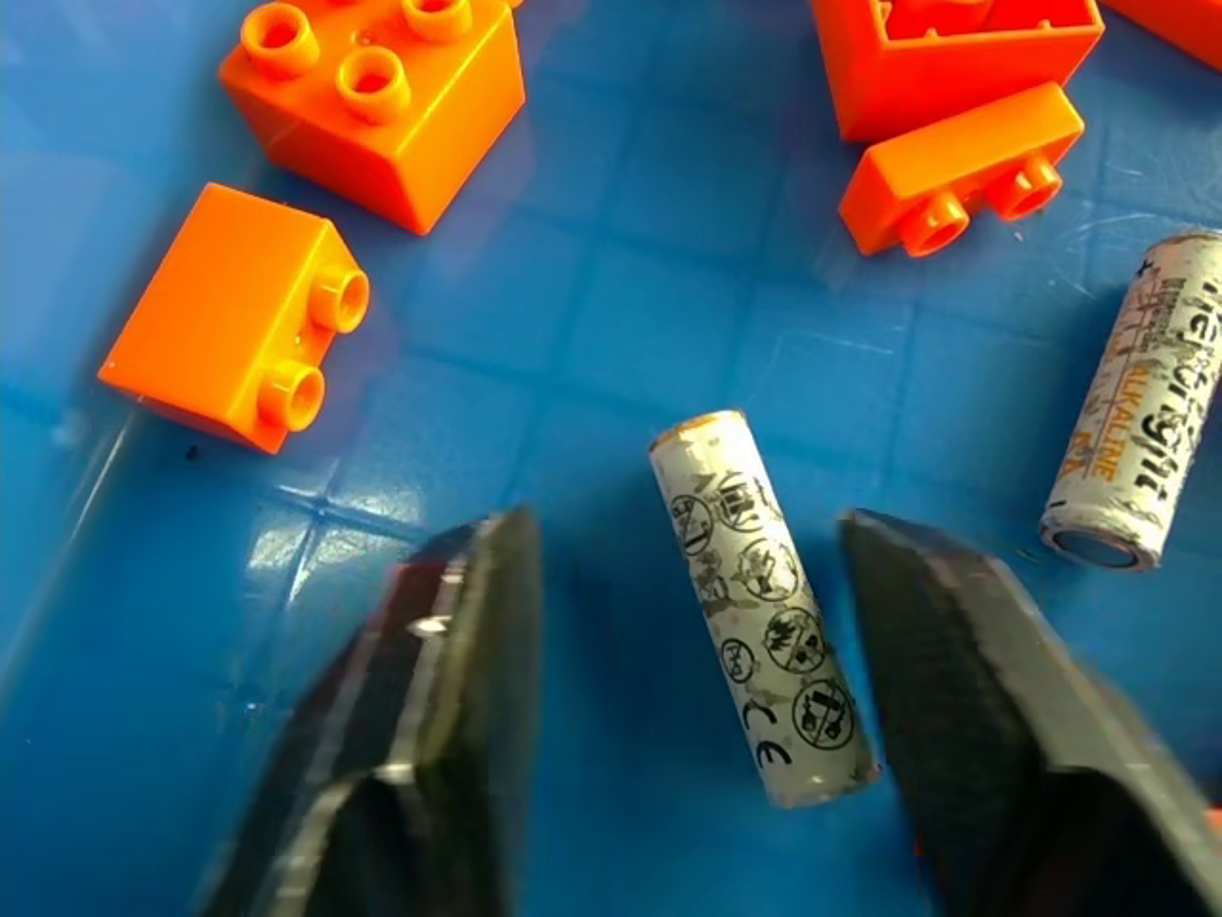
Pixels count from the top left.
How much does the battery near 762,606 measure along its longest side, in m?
about 0.046 metres
